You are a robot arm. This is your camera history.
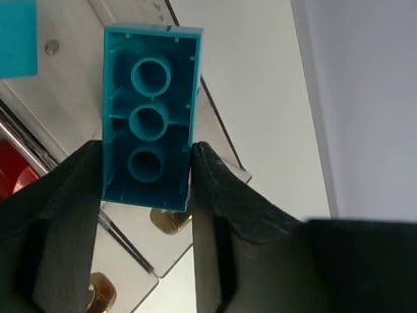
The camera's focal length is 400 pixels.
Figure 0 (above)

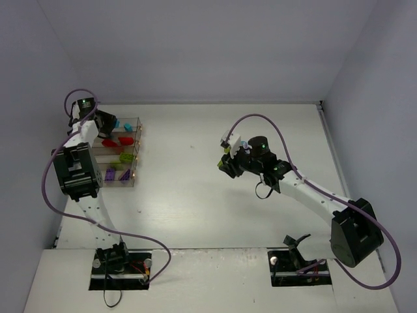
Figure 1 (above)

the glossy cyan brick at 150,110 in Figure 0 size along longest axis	6.3 centimeters
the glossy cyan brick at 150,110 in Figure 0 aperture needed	3.1 centimeters
